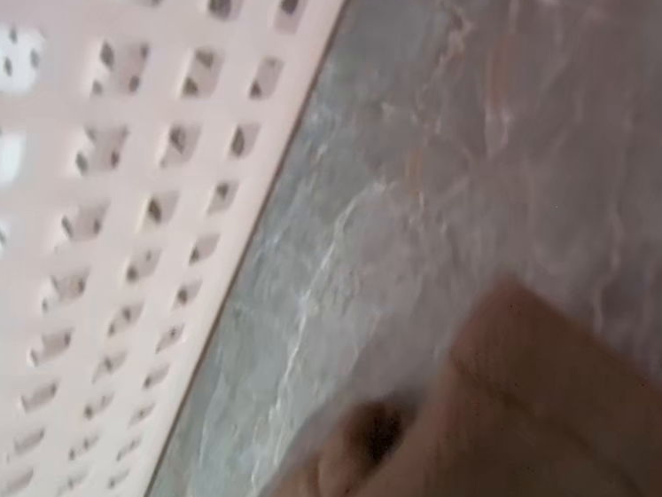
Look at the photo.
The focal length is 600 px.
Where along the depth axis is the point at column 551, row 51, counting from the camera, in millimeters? The camera is 90 mm from the point at column 551, row 51.
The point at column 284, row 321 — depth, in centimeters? Roughly 13.4 cm from the viewpoint.
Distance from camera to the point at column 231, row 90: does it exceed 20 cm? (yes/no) No.
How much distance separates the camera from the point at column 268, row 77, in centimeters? Close to 10.4 cm.
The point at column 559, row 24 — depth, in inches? About 3.5 in.
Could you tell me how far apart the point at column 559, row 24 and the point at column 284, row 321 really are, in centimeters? roughly 7.8 cm
